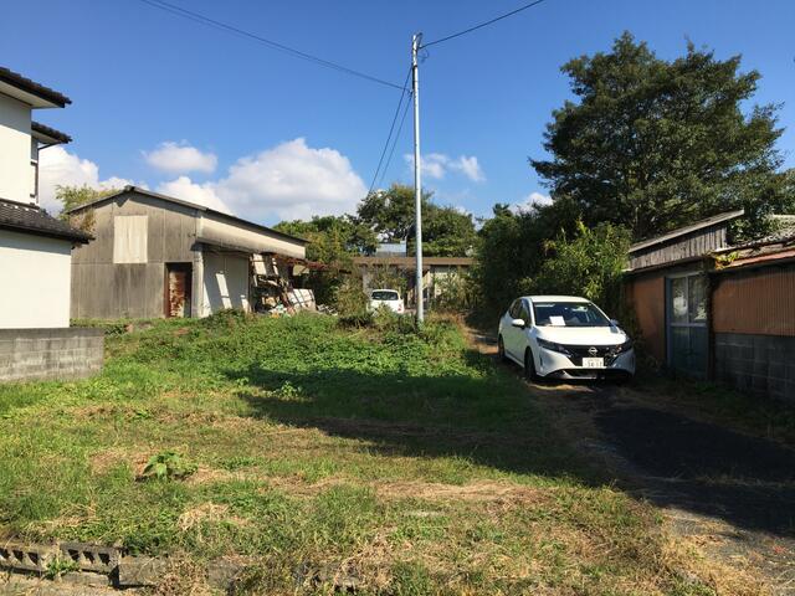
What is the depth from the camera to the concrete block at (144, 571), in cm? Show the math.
Edges: (117, 568), (164, 570)
True size across the line of sight ≈ 26.6 cm
Apparent size = √((164 - 117)² + (570 - 568)²) = 47 px
Focal length ≈ 600 px
Depth = focal length · true size / apparent size = 600 · 26.6 / 47 = 339.6 cm
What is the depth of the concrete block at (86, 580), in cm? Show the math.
Edges: (61, 576), (110, 582)
True size across the line of sight ≈ 28.3 cm
Apparent size = √((110 - 61)² + (582 - 576)²) = 49 px
Depth = focal length · true size / apparent size = 600 · 28.3 / 49 = 346.5 cm
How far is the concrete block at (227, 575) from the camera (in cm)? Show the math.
Edges: (207, 569), (243, 569)
True size across the line of sight ≈ 19.8 cm
Apparent size = 243 - 207 = 36 px
Depth = focal length · true size / apparent size = 600 · 19.8 / 36 = 330.0 cm
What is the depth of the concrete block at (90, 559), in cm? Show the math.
Edges: (59, 548), (120, 557)
True size across the line of sight ≈ 36.8 cm
Apparent size = √((120 - 59)² + (557 - 548)²) = 62 px
Depth = focal length · true size / apparent size = 600 · 36.8 / 62 = 356.1 cm
